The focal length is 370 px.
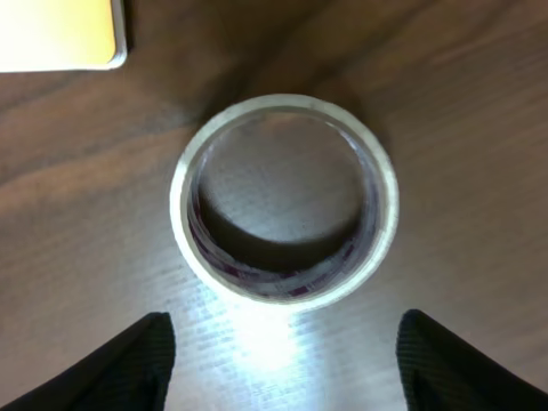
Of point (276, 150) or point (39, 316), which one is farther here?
point (39, 316)

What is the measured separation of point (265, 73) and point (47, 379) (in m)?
0.193

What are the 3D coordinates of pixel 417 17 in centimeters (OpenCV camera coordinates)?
(5.9, -7.7, 15.0)

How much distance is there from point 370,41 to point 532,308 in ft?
0.524

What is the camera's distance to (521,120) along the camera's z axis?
0.530 feet

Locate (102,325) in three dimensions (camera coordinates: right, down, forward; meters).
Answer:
(-0.087, 0.061, 0.189)

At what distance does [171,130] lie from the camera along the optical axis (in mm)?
162

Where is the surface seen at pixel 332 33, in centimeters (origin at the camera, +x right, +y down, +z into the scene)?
(2.4, -7.1, 15.1)

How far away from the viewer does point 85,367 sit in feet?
0.215

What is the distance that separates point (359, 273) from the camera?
161 mm

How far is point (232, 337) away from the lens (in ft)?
0.630

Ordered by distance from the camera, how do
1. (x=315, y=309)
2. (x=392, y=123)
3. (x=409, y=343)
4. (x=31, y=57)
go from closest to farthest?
(x=409, y=343), (x=31, y=57), (x=392, y=123), (x=315, y=309)

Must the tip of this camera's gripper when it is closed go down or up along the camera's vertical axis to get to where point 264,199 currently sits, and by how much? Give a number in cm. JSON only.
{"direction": "up", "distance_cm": 3.7}

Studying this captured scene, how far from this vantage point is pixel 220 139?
0.535 ft

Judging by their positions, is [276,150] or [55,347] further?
[55,347]

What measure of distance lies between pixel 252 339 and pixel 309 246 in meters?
0.059

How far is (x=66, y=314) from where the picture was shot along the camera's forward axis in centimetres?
18.8

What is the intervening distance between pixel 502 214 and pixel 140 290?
180 mm

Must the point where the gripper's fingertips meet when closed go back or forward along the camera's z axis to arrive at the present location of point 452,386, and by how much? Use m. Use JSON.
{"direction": "back", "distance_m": 0.030}

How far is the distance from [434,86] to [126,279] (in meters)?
0.168

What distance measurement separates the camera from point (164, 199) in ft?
0.561

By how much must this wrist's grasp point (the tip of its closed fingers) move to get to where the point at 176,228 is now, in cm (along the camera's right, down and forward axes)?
(-4.2, -2.5, 5.7)

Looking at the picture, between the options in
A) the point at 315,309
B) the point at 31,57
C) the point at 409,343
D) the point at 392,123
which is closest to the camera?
the point at 409,343

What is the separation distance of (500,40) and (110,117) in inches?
6.67

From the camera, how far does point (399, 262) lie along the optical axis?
181 millimetres

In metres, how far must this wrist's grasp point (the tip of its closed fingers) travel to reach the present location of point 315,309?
0.097

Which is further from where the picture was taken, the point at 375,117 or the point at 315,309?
the point at 315,309
